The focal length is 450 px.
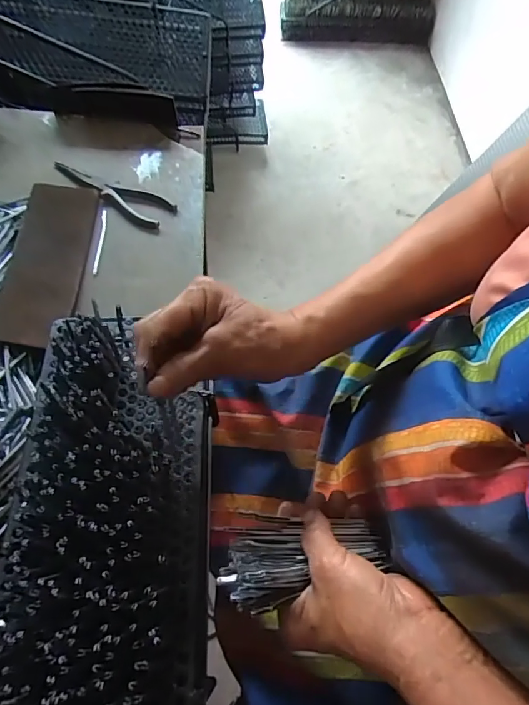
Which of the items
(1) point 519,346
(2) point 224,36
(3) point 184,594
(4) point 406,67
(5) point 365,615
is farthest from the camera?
(4) point 406,67

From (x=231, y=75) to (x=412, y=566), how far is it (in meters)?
1.313

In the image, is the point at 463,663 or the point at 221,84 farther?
the point at 221,84

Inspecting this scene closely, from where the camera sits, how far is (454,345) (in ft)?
1.053

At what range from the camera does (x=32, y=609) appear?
0.277 metres

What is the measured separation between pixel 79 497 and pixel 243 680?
0.861 feet

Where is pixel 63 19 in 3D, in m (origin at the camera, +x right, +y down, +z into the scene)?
(-0.332, -0.551, 0.750)

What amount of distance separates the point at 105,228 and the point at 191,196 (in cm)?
12.8

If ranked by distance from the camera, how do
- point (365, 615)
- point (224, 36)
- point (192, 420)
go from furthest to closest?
point (224, 36)
point (192, 420)
point (365, 615)

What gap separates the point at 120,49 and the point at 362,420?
0.703 metres

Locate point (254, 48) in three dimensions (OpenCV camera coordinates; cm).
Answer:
(-2.7, -78.9, 117.8)

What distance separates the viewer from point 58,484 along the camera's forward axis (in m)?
0.317

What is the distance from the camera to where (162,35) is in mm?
741

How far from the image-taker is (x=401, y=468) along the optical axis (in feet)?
0.971

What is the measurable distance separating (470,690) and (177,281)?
0.476 metres

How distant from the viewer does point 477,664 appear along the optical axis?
243 mm

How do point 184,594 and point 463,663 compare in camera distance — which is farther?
point 184,594

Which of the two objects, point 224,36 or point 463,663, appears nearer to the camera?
point 463,663

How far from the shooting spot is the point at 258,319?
0.307 m

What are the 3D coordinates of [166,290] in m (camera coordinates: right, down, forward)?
(-0.122, -0.077, 0.563)

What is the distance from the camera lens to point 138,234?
59.3cm

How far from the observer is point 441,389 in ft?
0.962

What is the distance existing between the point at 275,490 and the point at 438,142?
147.6 cm
